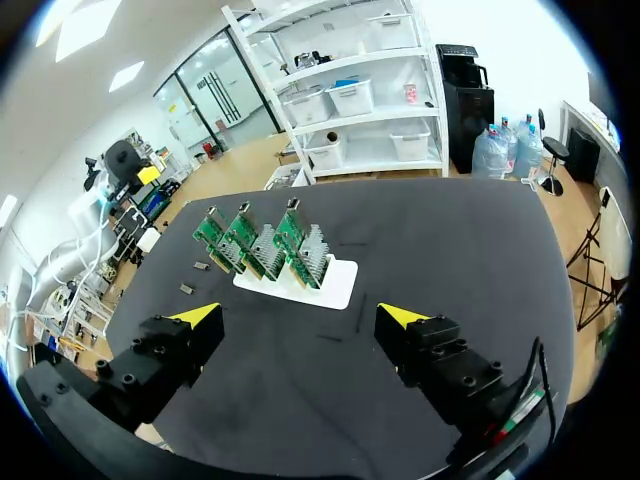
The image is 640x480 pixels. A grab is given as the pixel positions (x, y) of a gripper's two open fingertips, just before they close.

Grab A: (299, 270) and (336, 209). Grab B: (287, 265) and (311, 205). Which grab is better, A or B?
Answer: B

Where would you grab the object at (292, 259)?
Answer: [[280, 259], [310, 210]]

